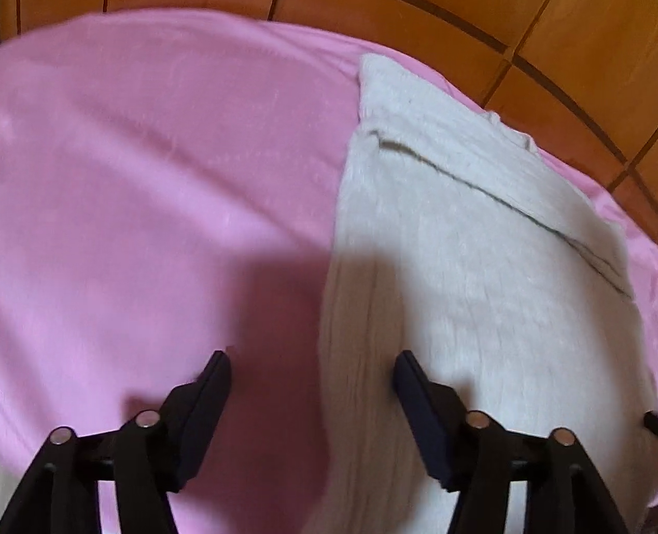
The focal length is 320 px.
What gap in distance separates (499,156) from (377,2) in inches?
12.80

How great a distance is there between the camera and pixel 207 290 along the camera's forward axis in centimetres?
13.6

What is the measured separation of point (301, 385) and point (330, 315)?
0.036 metres

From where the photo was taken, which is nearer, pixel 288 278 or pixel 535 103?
pixel 288 278

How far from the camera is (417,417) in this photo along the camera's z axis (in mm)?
94

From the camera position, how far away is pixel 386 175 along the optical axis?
0.222m

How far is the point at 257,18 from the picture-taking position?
41.7cm

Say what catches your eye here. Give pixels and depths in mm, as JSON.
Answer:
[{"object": "pink bedsheet", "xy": [103, 180], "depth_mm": 153}, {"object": "cream ribbed knit sweater", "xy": [467, 253], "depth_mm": 207}]

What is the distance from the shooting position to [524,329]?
185 millimetres

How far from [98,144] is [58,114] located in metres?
0.085

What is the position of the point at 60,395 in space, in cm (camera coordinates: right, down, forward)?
(-11.0, 5.3, 8.8)

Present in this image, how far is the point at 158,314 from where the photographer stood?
4.84 inches

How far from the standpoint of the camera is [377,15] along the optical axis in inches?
15.19

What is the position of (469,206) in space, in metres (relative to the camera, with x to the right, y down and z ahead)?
(0.116, -0.049, 0.240)

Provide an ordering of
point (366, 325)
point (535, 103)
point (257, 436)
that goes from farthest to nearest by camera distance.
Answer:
point (535, 103) → point (366, 325) → point (257, 436)

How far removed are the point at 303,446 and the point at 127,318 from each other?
0.093 m

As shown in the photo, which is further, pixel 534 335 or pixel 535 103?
pixel 535 103

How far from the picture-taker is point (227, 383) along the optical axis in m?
0.110
